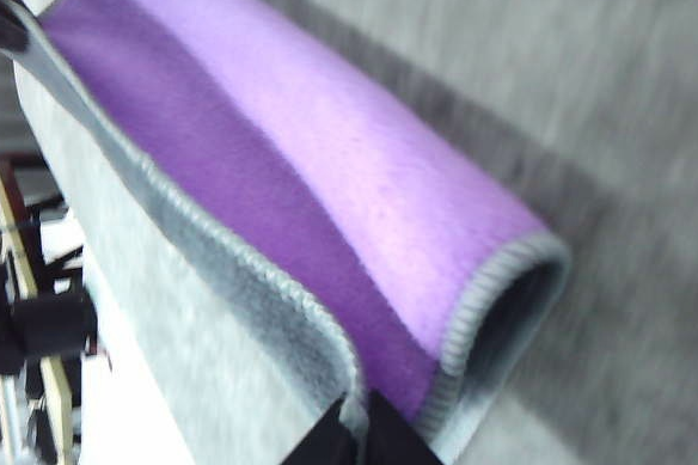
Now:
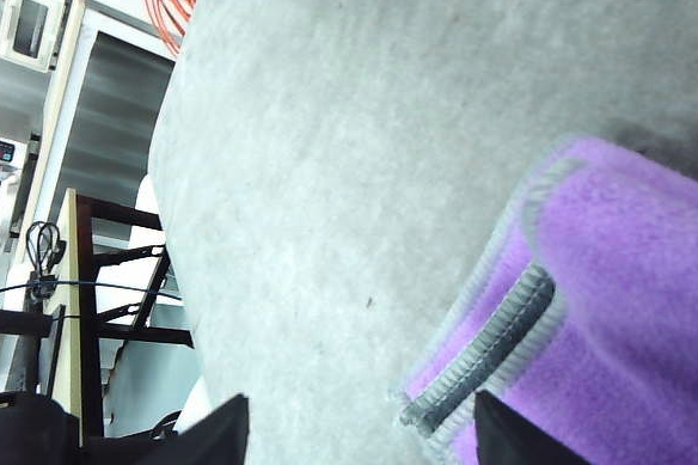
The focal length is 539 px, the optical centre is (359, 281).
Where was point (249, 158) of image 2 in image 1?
hidden
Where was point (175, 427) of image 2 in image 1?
[83, 282]
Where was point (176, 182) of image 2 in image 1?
[35, 98]
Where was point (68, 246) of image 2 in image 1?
out of view
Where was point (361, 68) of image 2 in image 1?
out of view
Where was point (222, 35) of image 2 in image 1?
out of view
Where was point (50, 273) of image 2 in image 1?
out of view
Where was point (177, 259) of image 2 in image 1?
[51, 160]
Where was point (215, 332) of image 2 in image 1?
[80, 198]
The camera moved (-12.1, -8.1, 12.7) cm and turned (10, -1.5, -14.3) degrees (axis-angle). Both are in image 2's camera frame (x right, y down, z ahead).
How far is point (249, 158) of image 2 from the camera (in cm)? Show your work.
Match in image 1: hidden, so can't triangulate
Depth by eye ≈ 37.5 cm
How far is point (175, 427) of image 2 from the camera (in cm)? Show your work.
Match in image 1: (83, 282)
Lens distortion: small
Without the rotation = (83, 282) rotated by (-10, 1.5, 14.3) degrees = (96, 309)
Shift in y = 309 - 427 = -118 px
Pixels from centre = 309 - 281 = 28 px
Depth = (focal length · move down - pixels from centre · move ahead) / shift = (539 · (-8.1) - 28 · 12.7) / (-118) = (-4365.9 - 355.6) / (-118) = -4721.5 / (-118) = 40.0 cm
